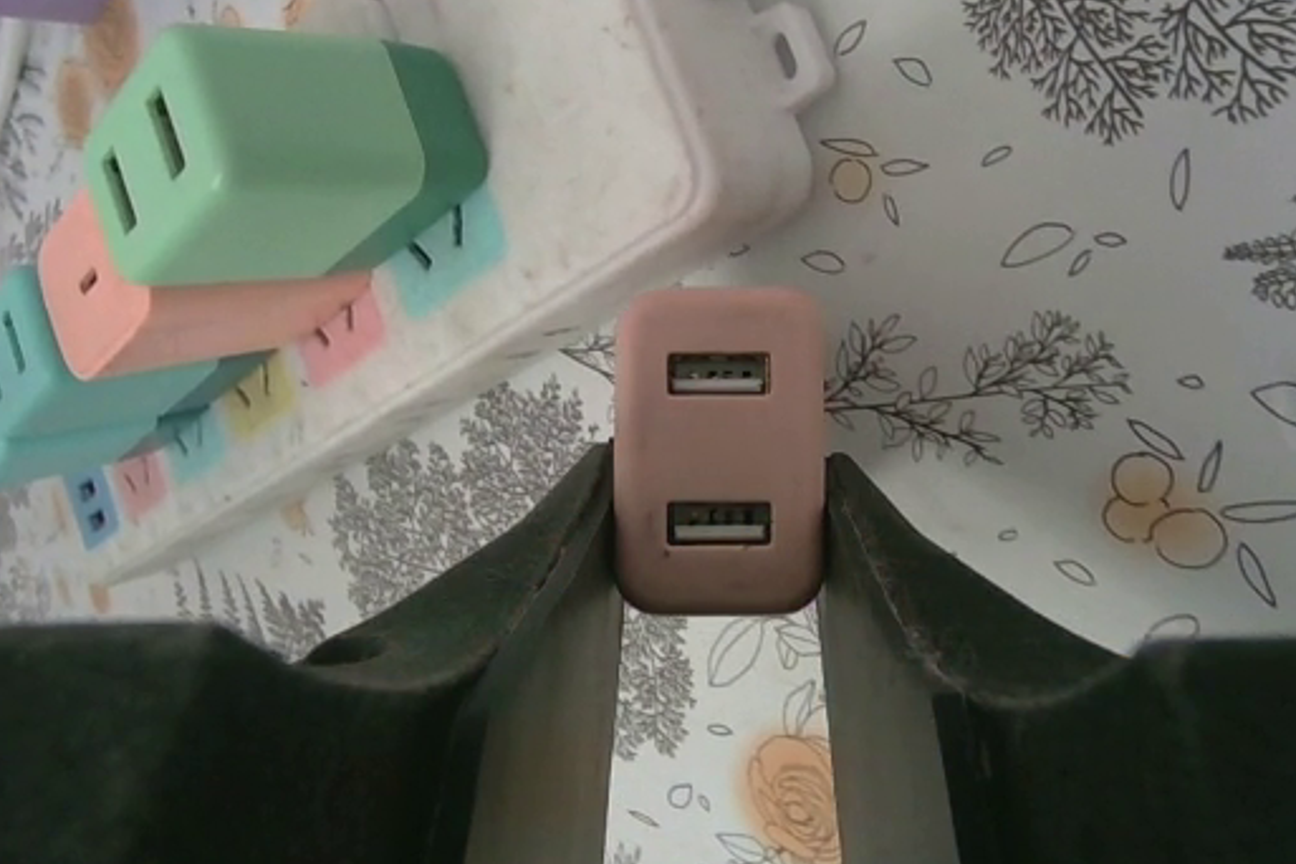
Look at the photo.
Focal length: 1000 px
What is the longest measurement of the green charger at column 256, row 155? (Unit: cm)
around 6 cm
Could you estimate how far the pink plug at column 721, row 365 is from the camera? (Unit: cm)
around 12 cm
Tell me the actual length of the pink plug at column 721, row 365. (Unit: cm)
around 4 cm
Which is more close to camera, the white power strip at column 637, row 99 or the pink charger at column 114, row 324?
the white power strip
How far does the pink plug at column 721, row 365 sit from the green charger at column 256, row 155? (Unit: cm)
around 7 cm
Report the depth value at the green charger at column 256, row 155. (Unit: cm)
around 13 cm
